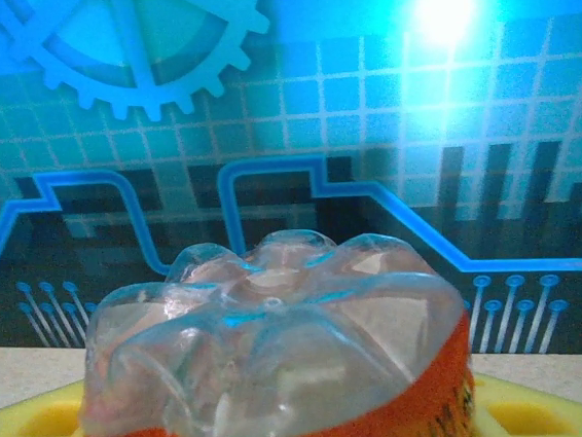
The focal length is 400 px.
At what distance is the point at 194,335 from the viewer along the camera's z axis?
0.213 feet

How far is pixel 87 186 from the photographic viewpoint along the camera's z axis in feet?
1.504

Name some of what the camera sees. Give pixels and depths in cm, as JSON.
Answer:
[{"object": "orange-labelled bottle", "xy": [273, 373], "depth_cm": 5.7}]

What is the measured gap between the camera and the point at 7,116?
1.387 feet

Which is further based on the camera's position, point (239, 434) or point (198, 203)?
point (198, 203)

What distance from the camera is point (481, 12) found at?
0.332 metres

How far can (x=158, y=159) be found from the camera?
1.419ft

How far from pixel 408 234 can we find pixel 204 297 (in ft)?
1.314

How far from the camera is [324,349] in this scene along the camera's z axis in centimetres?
6.0

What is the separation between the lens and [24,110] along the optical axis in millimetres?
417

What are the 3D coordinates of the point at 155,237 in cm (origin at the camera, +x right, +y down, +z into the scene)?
(-16.4, 2.3, 48.6)

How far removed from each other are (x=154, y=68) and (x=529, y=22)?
32.6cm

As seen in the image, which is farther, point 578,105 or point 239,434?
point 578,105

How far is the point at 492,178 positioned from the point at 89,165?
0.426m

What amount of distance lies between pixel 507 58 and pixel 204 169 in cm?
30.2

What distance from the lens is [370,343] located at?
0.063 m

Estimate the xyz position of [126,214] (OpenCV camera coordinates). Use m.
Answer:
(-0.194, -0.005, 0.473)
